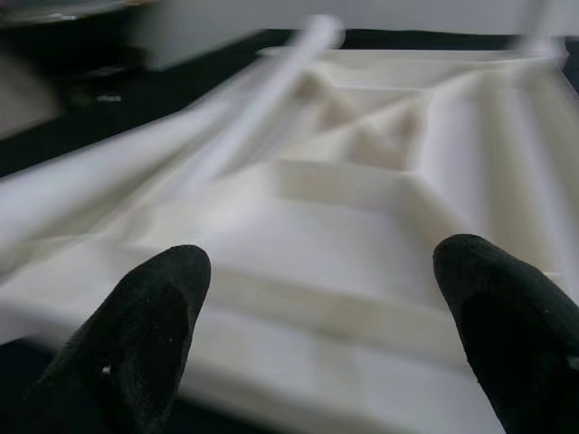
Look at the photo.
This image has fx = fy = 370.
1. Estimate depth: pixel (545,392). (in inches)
2.4 in from the camera.
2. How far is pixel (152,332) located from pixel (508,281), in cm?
6.9 cm
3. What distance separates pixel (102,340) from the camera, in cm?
About 6.1 cm.
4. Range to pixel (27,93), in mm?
Depth: 838 mm.
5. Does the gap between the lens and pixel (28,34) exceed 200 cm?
no
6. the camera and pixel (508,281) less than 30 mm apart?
no
